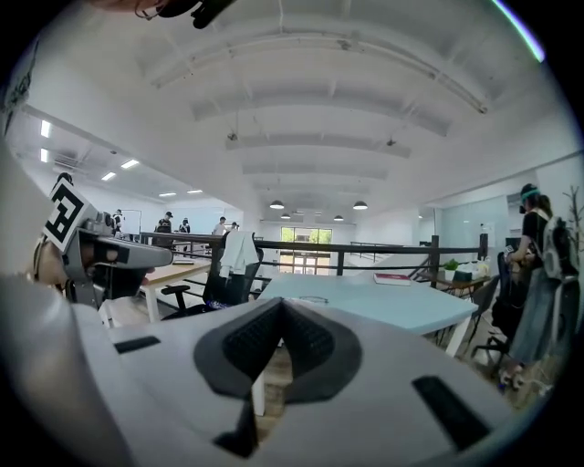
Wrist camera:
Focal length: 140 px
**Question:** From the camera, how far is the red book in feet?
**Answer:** Its depth is about 2.8 feet.

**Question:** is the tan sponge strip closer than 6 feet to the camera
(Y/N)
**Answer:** There isn't a tan sponge strip in this view.

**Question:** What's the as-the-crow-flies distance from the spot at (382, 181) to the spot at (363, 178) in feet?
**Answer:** Somewhere around 2.9 feet.

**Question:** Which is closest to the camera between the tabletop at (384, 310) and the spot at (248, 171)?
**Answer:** Pretty sure it's the tabletop at (384, 310).

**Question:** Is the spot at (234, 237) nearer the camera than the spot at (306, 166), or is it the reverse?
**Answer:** Looks like the spot at (234, 237).

